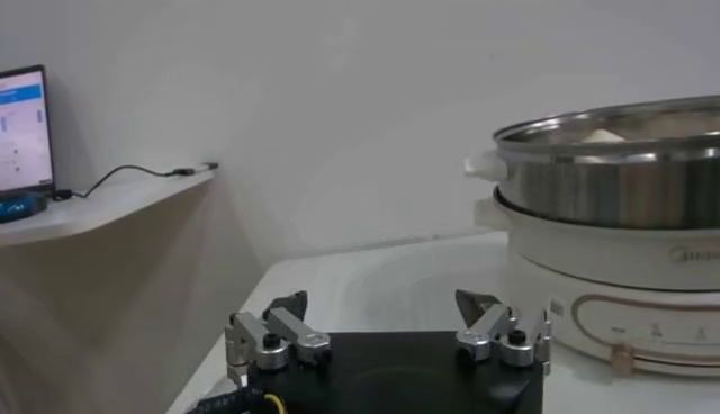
Which one's further back, the steamer at (613, 169) or the surface at (578, 120)?
(A) the surface at (578, 120)
(B) the steamer at (613, 169)
=> A
What's the depth of the surface at (565, 32) in this frame?
(A) 322 millimeters
(B) 620 millimeters
=> B
distance from camera to the surface at (164, 376)?
(A) 616 millimeters
(B) 890 millimeters
=> B
What distance is the lit screen at (25, 129) from the camera at?
(A) 129 millimeters
(B) 226 millimeters
(C) 698 millimeters
(D) 397 millimeters
=> C
Looking at this photo, what's the depth of the surface at (496, 64)?
(A) 644 millimeters
(B) 340 millimeters
(C) 95 millimeters
(D) 180 millimeters
=> A
Straight-line distance, the lit screen at (25, 129) to the surface at (586, 365)?
(A) 315 millimeters
(B) 555 millimeters
(C) 977 millimeters
=> C
nearer the camera? the surface at (93, 190) or the surface at (172, 375)
(A) the surface at (93, 190)
(B) the surface at (172, 375)
=> A
I'm checking: the surface at (586, 365) further than 200 millimeters from the camera?
(A) Yes
(B) No
=> A
